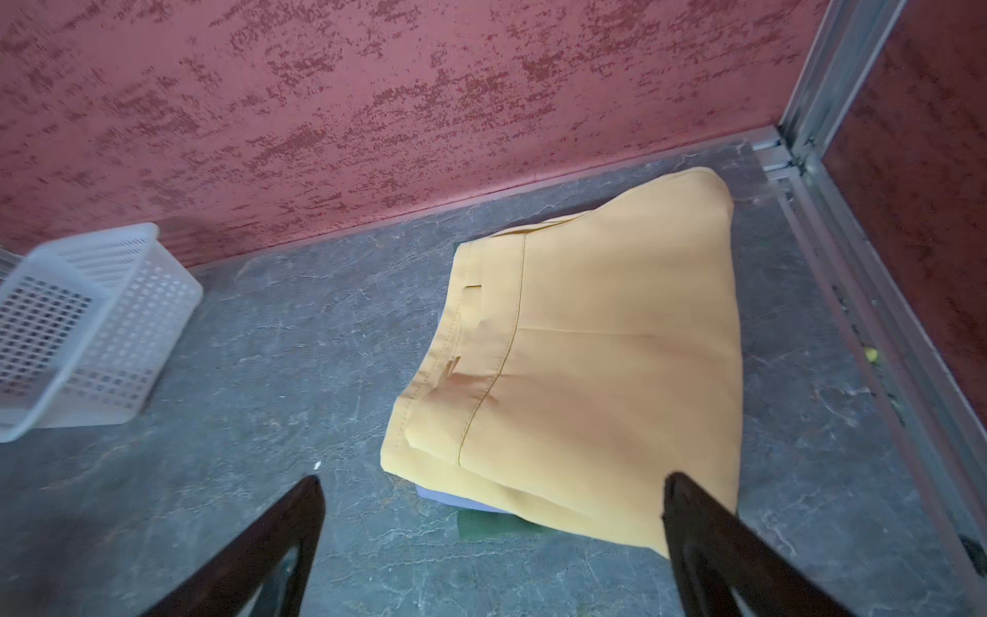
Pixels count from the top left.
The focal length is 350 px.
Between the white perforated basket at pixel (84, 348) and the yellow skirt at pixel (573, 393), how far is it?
20.6 in.

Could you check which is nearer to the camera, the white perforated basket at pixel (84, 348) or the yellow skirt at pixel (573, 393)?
The yellow skirt.

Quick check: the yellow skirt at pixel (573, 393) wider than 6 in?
Yes.

